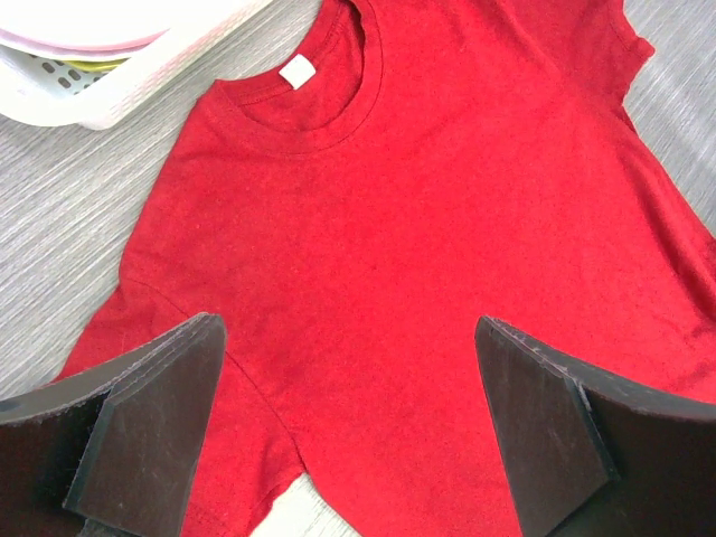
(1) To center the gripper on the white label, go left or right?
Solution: Left
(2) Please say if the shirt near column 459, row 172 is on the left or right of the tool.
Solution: Right
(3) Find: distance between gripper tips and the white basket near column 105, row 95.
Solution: 20.7 centimeters
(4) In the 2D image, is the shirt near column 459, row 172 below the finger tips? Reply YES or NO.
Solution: NO
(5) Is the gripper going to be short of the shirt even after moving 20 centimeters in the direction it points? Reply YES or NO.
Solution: YES
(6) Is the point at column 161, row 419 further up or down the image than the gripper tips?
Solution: Down
